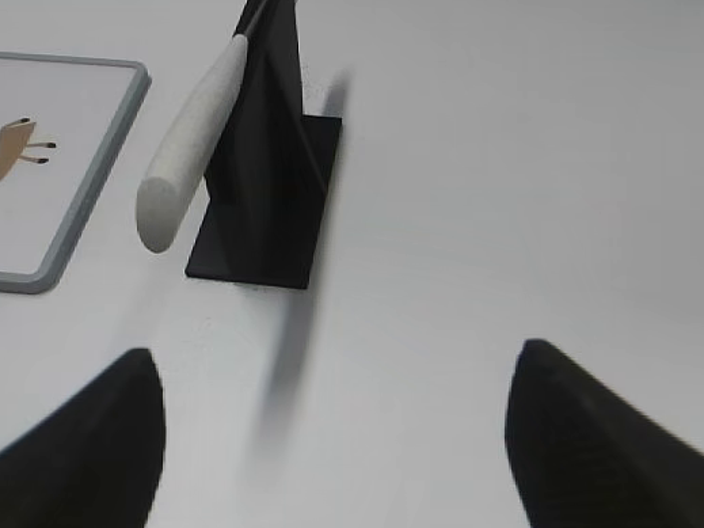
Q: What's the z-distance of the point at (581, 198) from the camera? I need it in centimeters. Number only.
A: 46.2
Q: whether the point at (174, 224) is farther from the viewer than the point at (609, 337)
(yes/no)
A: No
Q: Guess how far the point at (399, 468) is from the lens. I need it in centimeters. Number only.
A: 35.2
